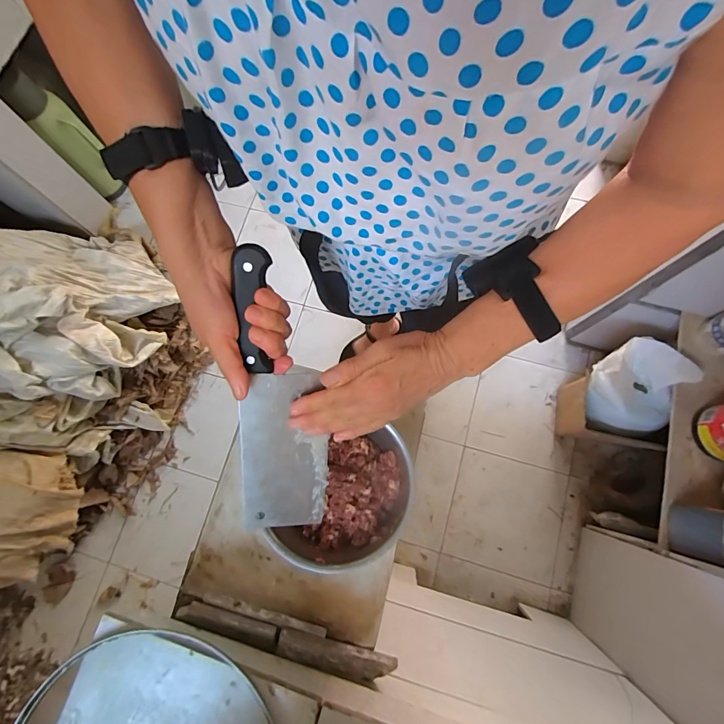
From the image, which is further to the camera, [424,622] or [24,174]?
[24,174]

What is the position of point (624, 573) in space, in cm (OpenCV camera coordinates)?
(61.2, 49.3, 90.0)

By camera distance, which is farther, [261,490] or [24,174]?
[24,174]

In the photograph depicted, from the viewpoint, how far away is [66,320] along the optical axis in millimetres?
1056

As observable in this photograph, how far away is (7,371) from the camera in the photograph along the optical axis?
1.000 m

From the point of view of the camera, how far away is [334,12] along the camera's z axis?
172 mm

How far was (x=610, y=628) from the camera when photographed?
0.862 meters

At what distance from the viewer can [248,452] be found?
1.265 feet

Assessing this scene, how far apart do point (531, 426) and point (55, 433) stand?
1.392 meters

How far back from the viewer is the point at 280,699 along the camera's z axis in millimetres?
399

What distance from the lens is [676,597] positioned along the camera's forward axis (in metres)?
0.737

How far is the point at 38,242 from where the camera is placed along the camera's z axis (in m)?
1.242

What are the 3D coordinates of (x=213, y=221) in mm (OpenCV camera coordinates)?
(-123, -117, 320)

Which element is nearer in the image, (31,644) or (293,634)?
(293,634)

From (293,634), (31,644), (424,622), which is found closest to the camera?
(293,634)

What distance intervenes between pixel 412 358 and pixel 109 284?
1229 millimetres

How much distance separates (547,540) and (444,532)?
0.936ft

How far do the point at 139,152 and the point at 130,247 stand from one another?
1.209m

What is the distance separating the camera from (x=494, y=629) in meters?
0.845

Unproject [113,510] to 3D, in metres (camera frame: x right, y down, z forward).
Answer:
(-0.808, 0.483, 1.252)

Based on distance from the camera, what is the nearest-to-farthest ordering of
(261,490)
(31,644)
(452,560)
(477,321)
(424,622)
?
1. (477,321)
2. (261,490)
3. (424,622)
4. (452,560)
5. (31,644)

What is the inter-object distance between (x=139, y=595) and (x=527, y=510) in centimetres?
120.4

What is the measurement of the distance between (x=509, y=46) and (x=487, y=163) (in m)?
0.050
